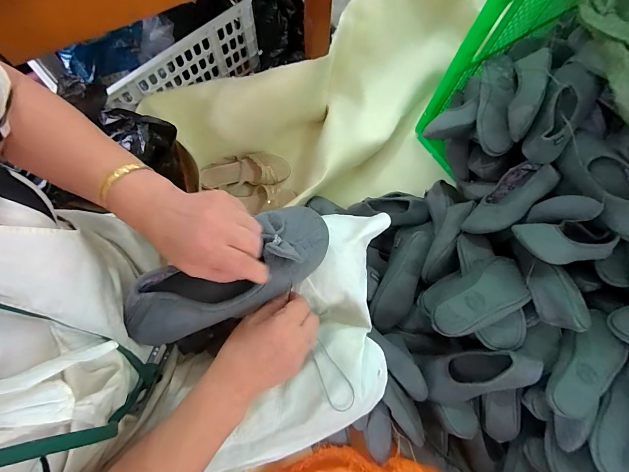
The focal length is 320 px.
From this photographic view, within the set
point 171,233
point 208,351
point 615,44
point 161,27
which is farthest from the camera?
point 161,27

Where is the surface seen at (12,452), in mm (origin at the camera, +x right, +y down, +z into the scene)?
(-164, 117, 172)

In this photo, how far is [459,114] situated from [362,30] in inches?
20.38

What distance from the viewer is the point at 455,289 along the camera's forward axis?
0.625 metres

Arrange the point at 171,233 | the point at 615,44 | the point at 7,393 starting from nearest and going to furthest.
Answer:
the point at 7,393
the point at 171,233
the point at 615,44

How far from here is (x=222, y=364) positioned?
0.317m

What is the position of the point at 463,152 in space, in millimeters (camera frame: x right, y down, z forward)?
(371, -207, 799)

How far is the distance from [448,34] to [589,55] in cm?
46.1

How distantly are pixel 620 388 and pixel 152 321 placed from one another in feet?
2.689

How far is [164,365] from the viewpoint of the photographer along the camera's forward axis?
37.8cm

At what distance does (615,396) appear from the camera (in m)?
0.602

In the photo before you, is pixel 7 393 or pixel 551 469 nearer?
pixel 7 393

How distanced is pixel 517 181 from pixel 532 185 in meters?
0.068

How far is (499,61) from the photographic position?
29.07 inches

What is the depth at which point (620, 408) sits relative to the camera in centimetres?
58.6

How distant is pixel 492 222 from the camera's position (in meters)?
0.661

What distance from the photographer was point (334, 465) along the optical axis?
681 millimetres

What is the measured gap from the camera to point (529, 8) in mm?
666

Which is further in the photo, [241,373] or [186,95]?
[186,95]

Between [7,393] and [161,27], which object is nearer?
[7,393]

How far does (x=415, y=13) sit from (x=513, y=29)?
1.322 ft

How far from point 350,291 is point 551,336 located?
0.493 metres

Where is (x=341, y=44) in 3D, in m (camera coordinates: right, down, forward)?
(0.086, -0.607, 1.019)
